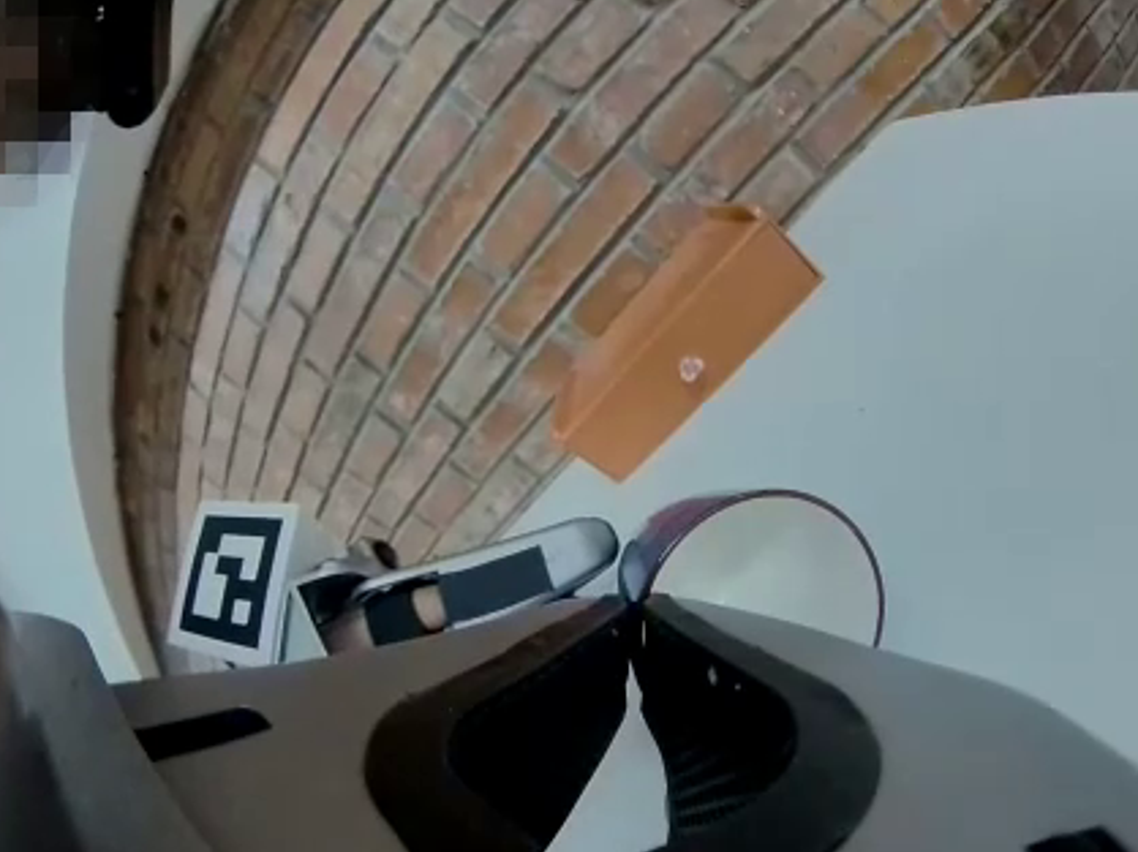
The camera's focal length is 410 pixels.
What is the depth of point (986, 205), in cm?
18.4
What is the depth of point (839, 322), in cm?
24.7
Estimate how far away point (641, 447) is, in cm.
34.2
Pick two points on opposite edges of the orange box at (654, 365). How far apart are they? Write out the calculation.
Physical size ~ 23.4 cm
Opposite edges: (575, 453), (778, 230)
Size in pixels = sqrt((778 - 575)**2 + (453 - 230)**2) = 302 px
